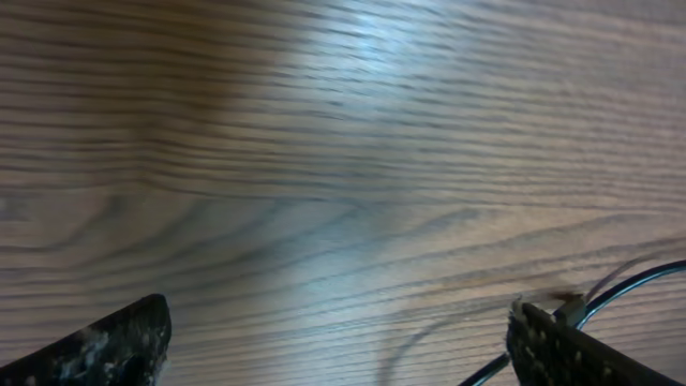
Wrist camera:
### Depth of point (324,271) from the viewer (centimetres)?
Roughly 15.9 centimetres from the viewpoint.

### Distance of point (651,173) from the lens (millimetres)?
164 millimetres.

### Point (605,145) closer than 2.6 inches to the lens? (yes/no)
No

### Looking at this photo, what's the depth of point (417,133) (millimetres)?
Close to 139 millimetres.

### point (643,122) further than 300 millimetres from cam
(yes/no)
No

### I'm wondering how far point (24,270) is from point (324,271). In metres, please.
Around 0.121 metres.

